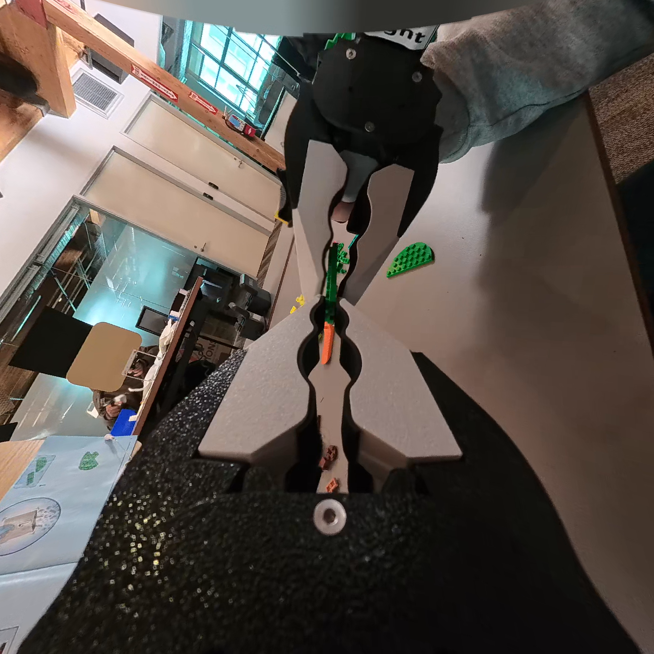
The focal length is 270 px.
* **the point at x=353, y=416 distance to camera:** 7.3 cm.
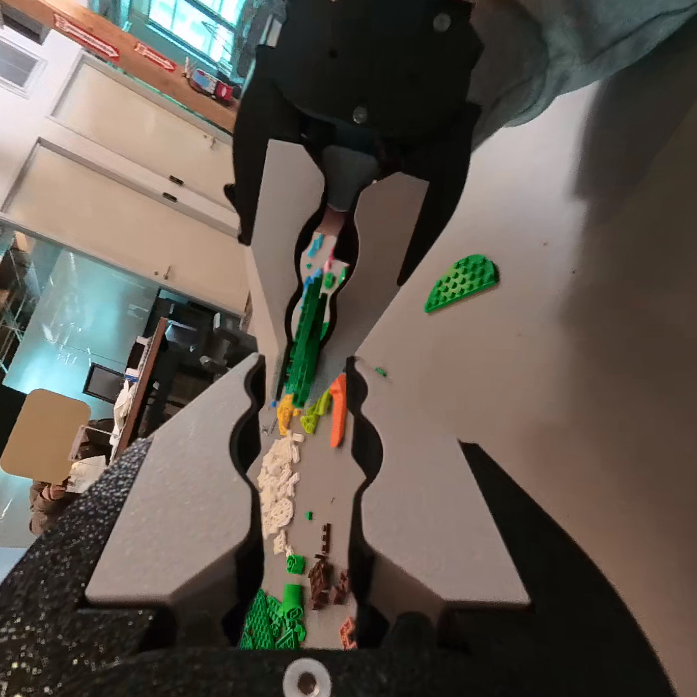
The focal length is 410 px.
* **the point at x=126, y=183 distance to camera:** 430.5 cm.
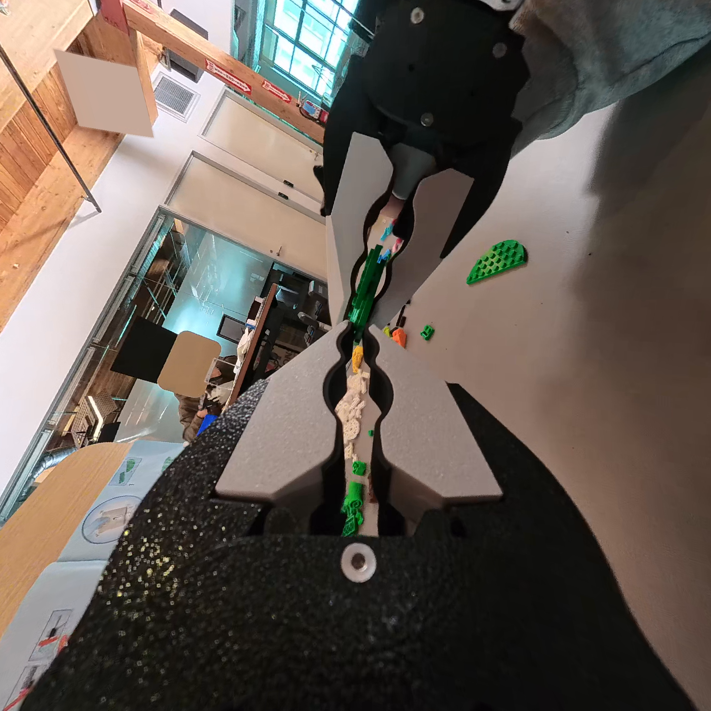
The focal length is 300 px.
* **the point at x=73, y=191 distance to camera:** 332.6 cm.
